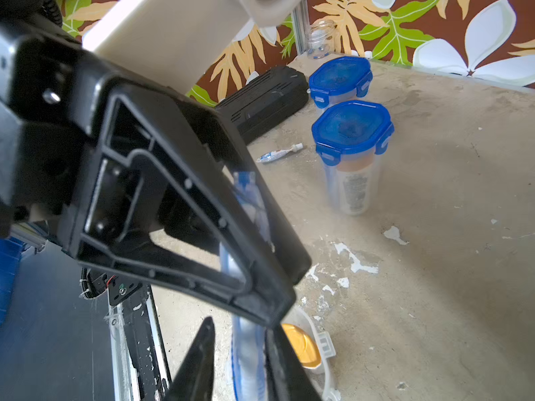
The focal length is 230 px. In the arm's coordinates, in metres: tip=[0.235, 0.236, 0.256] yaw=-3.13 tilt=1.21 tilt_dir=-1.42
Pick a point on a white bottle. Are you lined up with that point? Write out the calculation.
White bottle: pixel (353, 189)
Going straight down, the gripper lands at: (238, 328)
Offset right in the image ≈ 0.105 m
Offset up in the image ≈ 0.194 m
Image right, in the arm's axes = (cos(yaw), sin(yaw)) = (cos(-3.13), sin(-3.13)) = (-1.000, -0.012)
Image up, in the arm's axes = (-sin(yaw), cos(yaw)) = (0.012, -1.000)
Move = offset right × image right + offset up × image up = 0.105 × (-1.000, -0.012) + 0.194 × (0.012, -1.000) = (-0.103, -0.195) m
Goal = tip + move = (0.235, 0.236) + (-0.103, -0.195) = (0.132, 0.041) m
Distance to move = √((-0.103)² + (-0.195)²) = 0.221 m
Lined up (within 0.02 m)? 0.221 ≥ 0.02, so no
